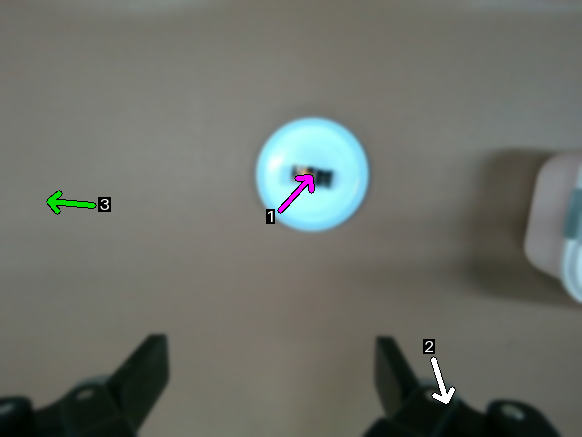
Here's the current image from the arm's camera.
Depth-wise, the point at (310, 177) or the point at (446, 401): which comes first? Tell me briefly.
It looks like the point at (446, 401) is nearer.
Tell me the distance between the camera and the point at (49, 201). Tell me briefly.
The point at (49, 201) sits about 63.3 cm away.
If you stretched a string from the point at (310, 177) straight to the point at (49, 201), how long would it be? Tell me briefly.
Close to 47.5 cm.
